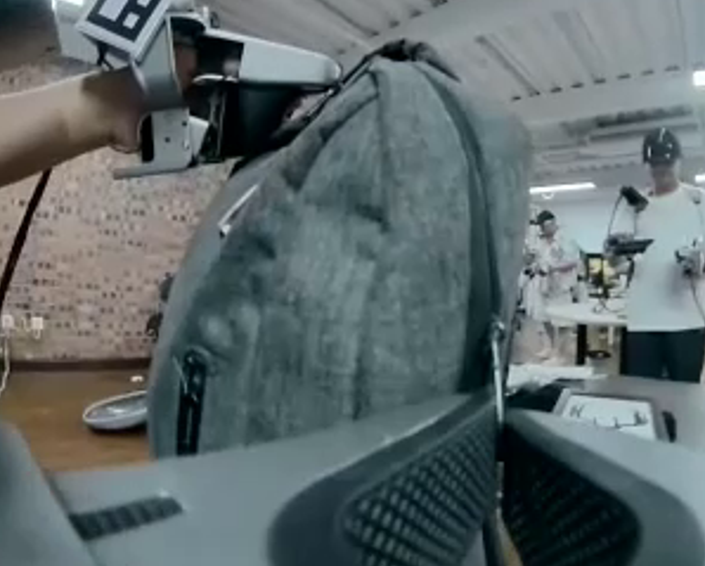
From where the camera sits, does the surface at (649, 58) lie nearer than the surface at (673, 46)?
nope
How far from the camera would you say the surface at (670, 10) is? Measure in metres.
1.4 meters
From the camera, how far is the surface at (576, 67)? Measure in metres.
2.5 meters
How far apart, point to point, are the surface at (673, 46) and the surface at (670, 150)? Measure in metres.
2.2 meters
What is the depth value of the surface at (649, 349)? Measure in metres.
1.1 meters
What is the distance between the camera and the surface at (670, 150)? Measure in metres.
0.9 meters
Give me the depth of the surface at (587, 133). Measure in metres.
3.5 meters
